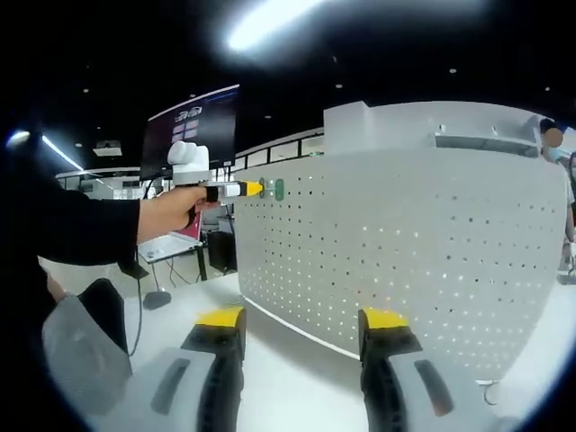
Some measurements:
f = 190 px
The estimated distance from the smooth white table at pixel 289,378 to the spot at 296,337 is 11.7 cm.
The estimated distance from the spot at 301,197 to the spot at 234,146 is 43.0 cm.
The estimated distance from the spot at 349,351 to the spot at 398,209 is 28.2 cm.
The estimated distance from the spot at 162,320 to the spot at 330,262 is 44.8 cm.
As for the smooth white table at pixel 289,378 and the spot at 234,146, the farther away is the spot at 234,146.
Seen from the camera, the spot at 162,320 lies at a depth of 34.6 cm.
